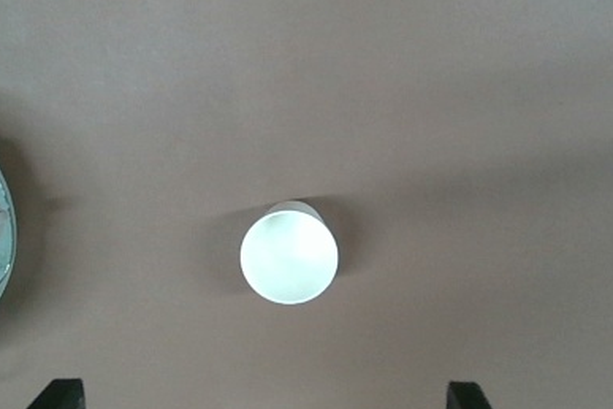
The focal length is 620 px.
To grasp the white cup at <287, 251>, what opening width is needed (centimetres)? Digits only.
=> 7.9
